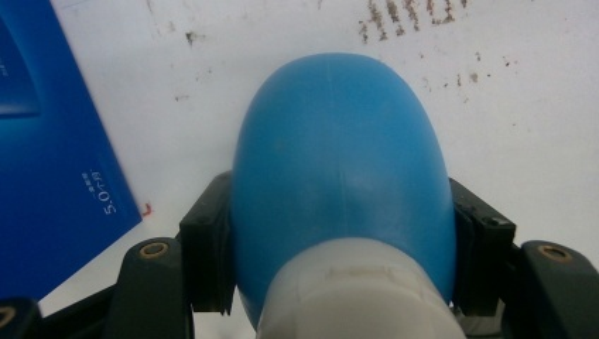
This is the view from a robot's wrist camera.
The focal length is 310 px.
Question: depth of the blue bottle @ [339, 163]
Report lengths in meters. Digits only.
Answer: 0.074

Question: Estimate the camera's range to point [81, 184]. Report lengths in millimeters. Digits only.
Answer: 193

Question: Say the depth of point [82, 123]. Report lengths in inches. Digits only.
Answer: 8.1

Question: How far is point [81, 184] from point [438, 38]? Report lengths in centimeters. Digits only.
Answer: 25.0

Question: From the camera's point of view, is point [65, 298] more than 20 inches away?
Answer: No.

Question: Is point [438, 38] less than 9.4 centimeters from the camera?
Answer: No.

